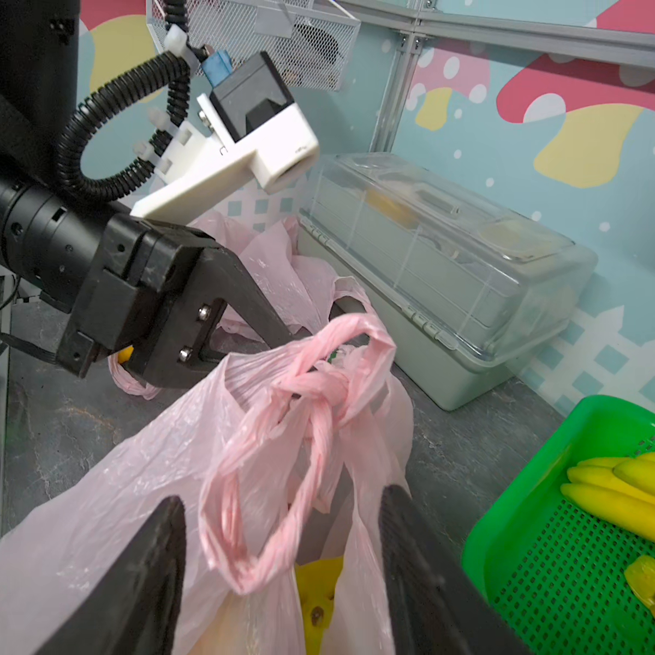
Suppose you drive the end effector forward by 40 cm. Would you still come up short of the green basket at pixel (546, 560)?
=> no
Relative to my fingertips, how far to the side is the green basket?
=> right: 28.1 cm
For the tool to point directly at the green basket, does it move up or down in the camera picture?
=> down
